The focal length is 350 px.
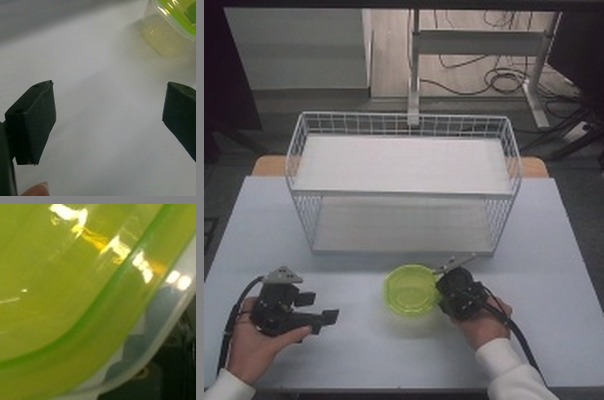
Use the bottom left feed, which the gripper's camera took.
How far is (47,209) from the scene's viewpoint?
120mm

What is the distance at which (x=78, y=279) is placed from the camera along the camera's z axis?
11.0 centimetres

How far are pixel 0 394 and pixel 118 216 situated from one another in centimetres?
6.6

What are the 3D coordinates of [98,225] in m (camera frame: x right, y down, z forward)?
(0.000, -0.025, 0.116)

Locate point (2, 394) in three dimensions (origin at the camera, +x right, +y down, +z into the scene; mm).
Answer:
(-26, 26, 102)

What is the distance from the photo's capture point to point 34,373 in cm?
10.1

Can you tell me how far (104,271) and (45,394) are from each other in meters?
0.04

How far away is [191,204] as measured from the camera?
0.371 feet

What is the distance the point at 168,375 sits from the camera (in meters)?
0.08

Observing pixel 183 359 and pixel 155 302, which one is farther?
pixel 155 302

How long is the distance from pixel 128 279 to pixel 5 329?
40 mm

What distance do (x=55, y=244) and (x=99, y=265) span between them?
17mm

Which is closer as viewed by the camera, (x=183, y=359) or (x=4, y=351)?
(x=183, y=359)

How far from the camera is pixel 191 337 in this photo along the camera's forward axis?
0.264 ft

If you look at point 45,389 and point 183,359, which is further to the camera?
point 45,389

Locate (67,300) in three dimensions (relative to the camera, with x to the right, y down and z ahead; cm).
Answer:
(-0.9, -0.1, 10.8)

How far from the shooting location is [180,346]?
78 millimetres

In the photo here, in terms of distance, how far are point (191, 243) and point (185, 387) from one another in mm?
52

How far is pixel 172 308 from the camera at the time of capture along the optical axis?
0.314ft

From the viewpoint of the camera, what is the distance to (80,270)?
0.365 feet
